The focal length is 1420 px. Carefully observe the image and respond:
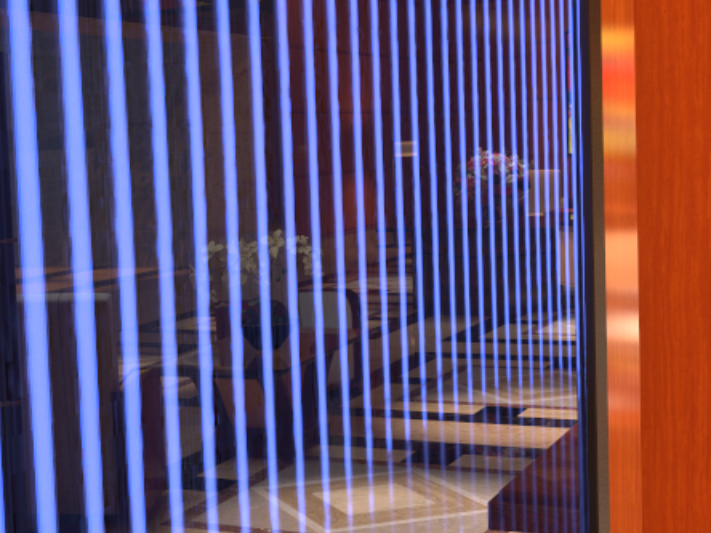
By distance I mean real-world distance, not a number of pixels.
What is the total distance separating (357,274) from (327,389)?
0.19ft

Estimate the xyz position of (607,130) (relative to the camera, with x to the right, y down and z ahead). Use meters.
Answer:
(0.23, -0.13, 1.35)

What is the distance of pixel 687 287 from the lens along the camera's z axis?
9.97 ft

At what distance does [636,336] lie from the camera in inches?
58.5

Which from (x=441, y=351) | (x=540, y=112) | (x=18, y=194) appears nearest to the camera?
(x=18, y=194)

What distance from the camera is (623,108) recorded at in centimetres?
142

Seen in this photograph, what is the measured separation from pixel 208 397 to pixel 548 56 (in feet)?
1.66

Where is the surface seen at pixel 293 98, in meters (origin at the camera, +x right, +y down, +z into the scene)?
(-0.02, -0.06, 0.55)

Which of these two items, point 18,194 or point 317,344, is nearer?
point 18,194

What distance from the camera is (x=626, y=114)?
4.71 ft

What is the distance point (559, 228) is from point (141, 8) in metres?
0.55

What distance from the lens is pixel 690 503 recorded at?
10.1ft

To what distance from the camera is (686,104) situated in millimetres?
3004

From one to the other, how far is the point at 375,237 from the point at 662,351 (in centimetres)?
252

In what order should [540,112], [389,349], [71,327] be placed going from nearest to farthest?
[71,327] < [389,349] < [540,112]

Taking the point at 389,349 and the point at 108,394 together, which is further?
the point at 389,349

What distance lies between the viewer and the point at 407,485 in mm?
674

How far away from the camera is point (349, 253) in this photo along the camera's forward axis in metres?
0.60

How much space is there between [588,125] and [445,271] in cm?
32

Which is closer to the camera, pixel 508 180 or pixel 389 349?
pixel 389 349

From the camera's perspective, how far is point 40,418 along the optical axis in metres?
0.39

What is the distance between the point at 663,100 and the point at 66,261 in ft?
8.98

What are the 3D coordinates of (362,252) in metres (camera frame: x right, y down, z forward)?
(0.00, -0.01, 0.62)
